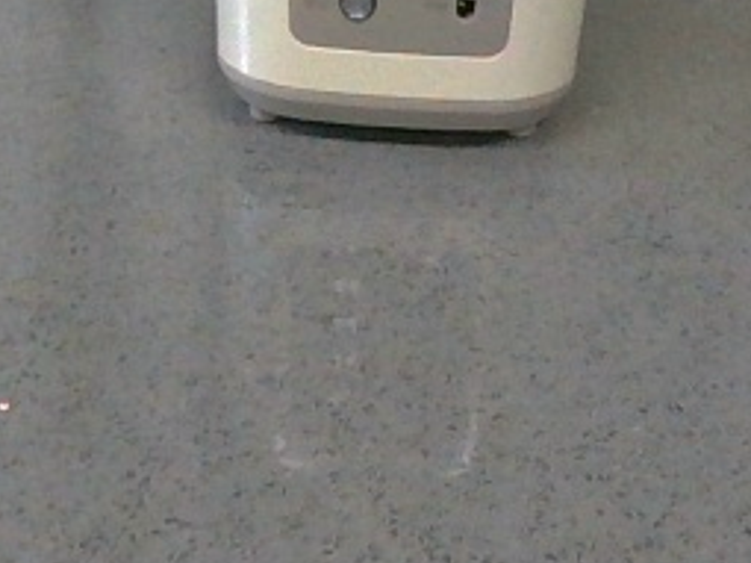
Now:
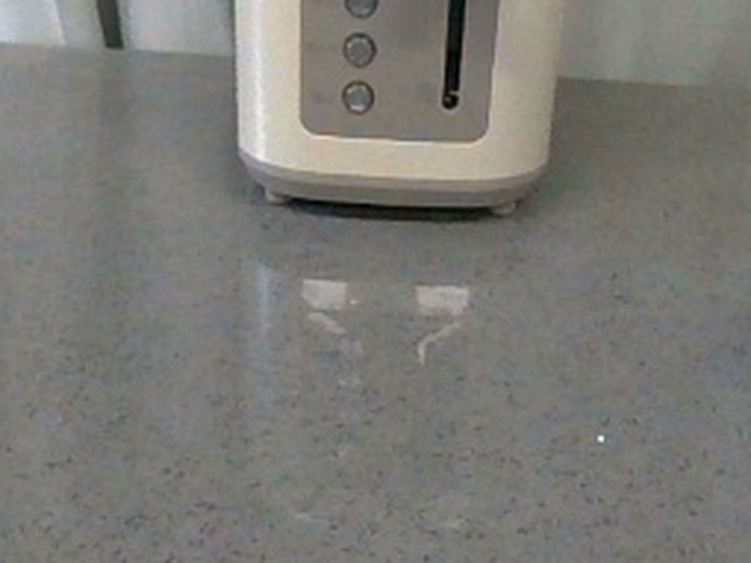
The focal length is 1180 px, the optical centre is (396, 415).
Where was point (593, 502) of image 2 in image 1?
[632, 517]
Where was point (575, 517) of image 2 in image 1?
[612, 537]
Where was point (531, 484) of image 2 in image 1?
[560, 493]
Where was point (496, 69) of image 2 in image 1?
out of view
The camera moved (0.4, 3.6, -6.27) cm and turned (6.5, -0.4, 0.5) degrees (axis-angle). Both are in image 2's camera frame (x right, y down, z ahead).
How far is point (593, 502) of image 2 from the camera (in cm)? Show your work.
In image 1: (632, 517)
Lens distortion: small
Without the rotation = (632, 517) rotated by (-6.5, 0.4, -0.5) degrees = (646, 652)
Shift in y = 652 - 502 = 150 px
Pixels from centre = 652 - 415 = 237 px
Depth = (focal length × move down - pixels from centre × move ahead) / shift = (1180 × 3.6 - 237 × (-6.27)) / 150 = (4248 - (-1485.99)) / 150 = 5733.99 / 150 = 38.2 cm
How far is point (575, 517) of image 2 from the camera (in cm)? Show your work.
In image 1: (612, 537)
Lens distortion: small
Without the rotation = (612, 537) rotated by (-6.5, 0.4, -0.5) degrees = (626, 673)
Shift in y = 673 - 517 = 156 px
Pixels from centre = 673 - 415 = 258 px
Depth = (focal length × move down - pixels from centre × move ahead) / shift = (1180 × 3.6 - 258 × (-6.27)) / 156 = (4248 - (-1617.66)) / 156 = 5865.66 / 156 = 37.6 cm
